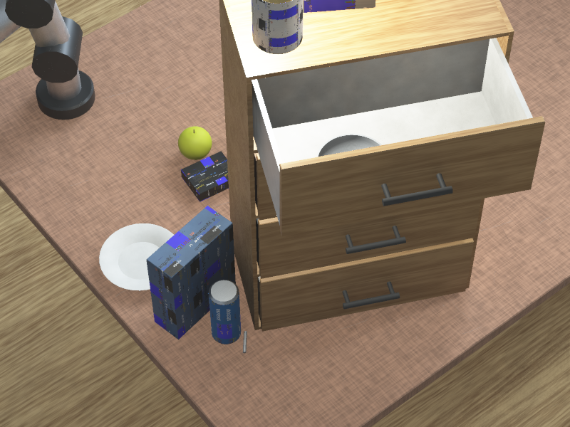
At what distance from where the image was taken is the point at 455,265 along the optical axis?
99.48 inches

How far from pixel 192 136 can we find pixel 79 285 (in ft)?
2.750

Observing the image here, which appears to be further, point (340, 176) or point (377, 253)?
point (377, 253)

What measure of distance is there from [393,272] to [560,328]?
1020 mm

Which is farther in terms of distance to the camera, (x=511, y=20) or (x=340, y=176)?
(x=511, y=20)

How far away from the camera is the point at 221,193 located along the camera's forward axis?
2756mm

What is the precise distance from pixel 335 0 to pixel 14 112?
100.8cm

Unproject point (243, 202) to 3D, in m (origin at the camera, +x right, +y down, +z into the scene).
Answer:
(-0.070, -0.018, 2.368)

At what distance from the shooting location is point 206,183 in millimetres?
2740

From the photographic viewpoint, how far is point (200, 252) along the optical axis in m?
2.431

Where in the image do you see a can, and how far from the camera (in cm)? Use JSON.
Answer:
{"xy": [224, 312], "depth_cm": 245.7}

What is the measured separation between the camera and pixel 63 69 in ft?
9.078

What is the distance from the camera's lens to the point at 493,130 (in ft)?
6.523

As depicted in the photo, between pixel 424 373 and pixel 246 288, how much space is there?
353 mm

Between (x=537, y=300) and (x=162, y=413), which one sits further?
(x=162, y=413)

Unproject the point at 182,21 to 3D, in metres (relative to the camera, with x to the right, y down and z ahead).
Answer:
(-0.221, -0.412, 3.046)

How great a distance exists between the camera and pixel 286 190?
198.3 centimetres

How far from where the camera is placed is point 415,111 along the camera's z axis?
221.3cm
